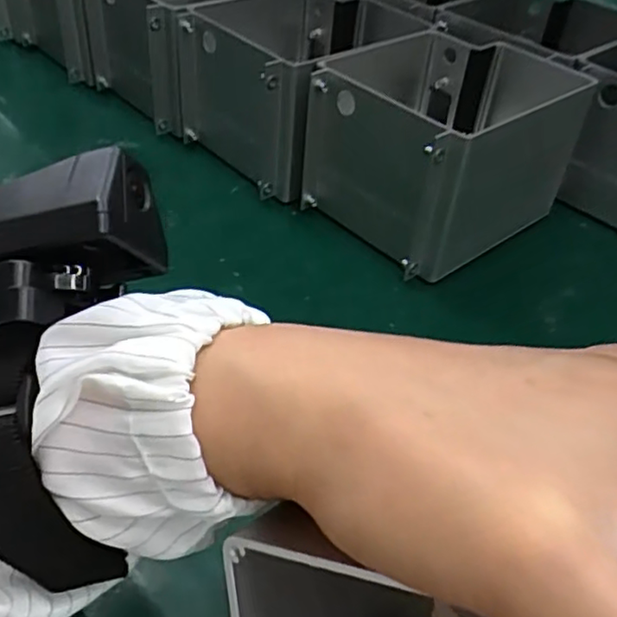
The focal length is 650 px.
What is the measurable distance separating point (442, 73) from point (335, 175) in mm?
125

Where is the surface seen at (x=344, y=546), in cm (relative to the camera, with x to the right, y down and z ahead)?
(0.7, 4.8, 13.1)

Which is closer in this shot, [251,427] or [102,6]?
[251,427]

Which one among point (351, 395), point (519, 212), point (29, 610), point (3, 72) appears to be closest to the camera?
point (351, 395)

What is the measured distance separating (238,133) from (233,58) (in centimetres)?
5.8

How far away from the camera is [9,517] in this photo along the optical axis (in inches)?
6.01

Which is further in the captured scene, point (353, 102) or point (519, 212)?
point (519, 212)

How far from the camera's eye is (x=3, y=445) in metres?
0.147

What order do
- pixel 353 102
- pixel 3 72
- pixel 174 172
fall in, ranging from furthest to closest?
pixel 3 72, pixel 174 172, pixel 353 102

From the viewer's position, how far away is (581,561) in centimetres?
9.6

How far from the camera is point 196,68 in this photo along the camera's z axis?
1.648ft

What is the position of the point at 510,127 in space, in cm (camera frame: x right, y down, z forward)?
(12.0, -10.8, 38.7)

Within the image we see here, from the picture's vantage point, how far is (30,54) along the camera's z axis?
2.168 feet

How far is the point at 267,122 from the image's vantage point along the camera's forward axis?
477 mm

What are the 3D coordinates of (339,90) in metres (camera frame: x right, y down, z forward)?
(0.020, -0.140, 0.419)

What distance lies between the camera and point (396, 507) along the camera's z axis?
11.5cm

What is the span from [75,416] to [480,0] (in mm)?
540

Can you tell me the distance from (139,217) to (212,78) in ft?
1.200

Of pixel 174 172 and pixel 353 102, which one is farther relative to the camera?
pixel 174 172

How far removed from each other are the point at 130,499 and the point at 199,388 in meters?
0.031

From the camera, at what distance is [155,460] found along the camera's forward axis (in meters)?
0.140

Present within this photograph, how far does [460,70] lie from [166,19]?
22.4 centimetres

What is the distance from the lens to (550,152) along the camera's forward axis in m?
0.450
